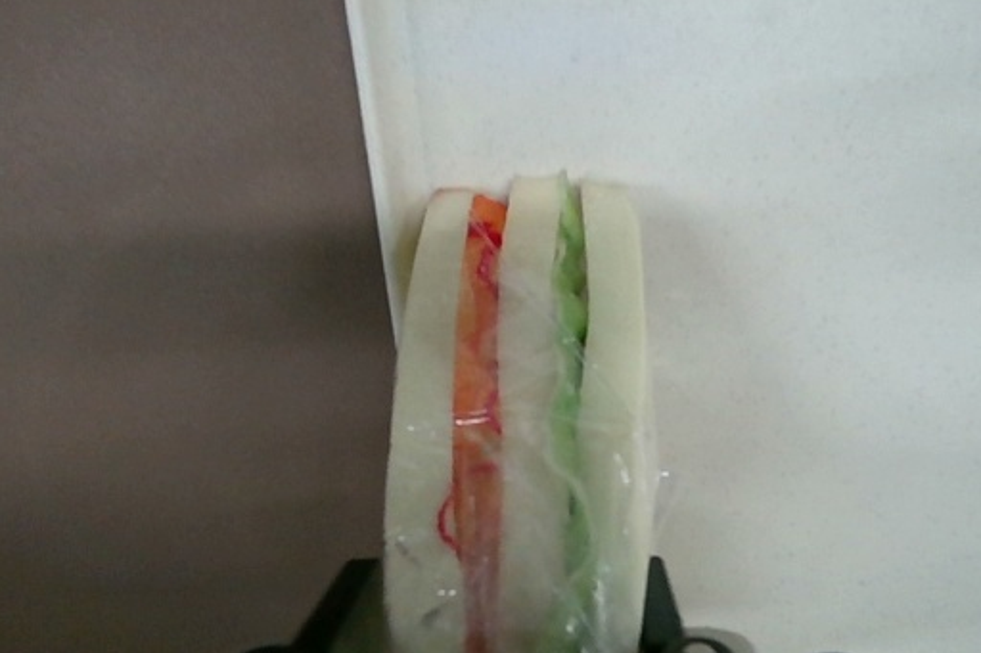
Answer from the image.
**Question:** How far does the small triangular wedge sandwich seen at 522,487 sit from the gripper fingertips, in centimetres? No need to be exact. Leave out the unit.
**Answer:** 4

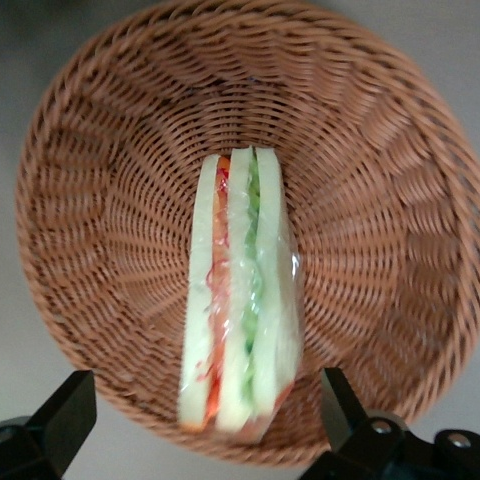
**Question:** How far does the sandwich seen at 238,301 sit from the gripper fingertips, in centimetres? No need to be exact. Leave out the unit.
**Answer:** 3

